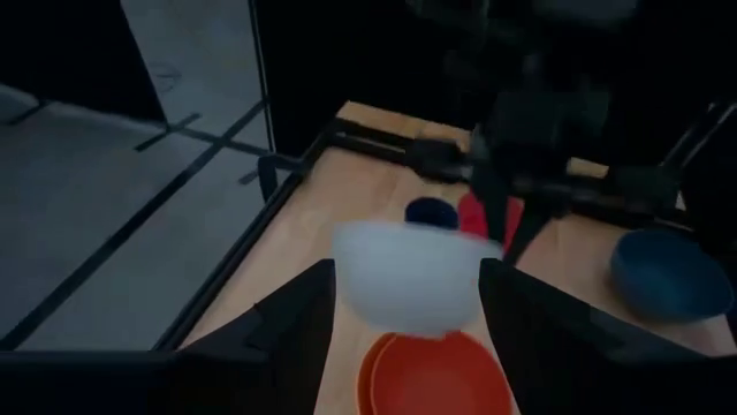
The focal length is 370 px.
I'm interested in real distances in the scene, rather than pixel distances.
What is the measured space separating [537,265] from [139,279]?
4.836 feet

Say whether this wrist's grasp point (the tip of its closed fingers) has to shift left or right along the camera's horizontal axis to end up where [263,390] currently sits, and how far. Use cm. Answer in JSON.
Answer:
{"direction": "left", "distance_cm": 2.6}

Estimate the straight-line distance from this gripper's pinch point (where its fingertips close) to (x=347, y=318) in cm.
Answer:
44.7

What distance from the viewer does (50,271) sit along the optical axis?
1475mm

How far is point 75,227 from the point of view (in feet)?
5.35

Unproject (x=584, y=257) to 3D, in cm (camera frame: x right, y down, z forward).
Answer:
(37.0, 8.1, 64.3)

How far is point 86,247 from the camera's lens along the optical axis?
1.56 m

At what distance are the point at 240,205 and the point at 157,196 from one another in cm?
41.2

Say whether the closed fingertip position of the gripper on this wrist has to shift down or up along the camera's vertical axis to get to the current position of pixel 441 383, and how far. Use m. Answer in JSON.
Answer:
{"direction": "down", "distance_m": 0.187}

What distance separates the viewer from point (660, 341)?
0.199 feet

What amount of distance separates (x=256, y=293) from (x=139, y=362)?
1.790 feet

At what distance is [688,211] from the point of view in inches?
28.26

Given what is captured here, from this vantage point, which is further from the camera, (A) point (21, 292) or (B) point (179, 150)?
(B) point (179, 150)

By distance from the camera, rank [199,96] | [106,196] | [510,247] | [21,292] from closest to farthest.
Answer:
[510,247] < [21,292] < [106,196] < [199,96]

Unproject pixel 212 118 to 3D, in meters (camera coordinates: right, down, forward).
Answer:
(-0.986, -0.573, 2.303)

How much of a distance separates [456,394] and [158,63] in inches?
122.00

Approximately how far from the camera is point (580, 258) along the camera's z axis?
64.0 centimetres

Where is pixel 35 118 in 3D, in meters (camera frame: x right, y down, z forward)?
(-1.948, -0.535, 2.136)

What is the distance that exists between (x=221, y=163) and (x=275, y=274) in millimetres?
1614

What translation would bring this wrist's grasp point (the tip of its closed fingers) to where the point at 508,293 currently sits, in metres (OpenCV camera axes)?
(0.022, 0.000, -0.023)

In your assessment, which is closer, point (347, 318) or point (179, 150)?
point (347, 318)

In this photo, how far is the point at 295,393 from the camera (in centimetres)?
6.9

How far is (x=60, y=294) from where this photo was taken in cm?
140.1

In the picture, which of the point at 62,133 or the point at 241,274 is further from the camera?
the point at 62,133

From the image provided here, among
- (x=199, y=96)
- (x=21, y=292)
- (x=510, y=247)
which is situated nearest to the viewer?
(x=510, y=247)

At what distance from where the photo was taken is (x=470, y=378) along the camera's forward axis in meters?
0.44

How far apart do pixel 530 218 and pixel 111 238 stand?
1.82 metres
